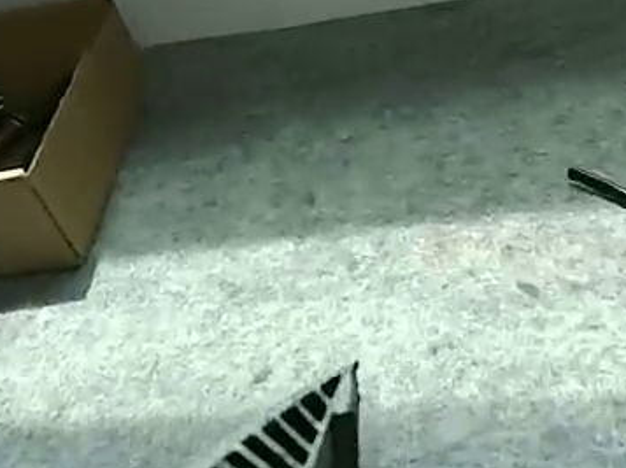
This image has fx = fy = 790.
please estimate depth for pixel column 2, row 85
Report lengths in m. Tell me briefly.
Looks like 0.451 m.
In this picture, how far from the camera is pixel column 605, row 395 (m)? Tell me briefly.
0.232 m from the camera.
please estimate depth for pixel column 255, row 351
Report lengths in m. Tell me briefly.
Maybe 0.283 m.
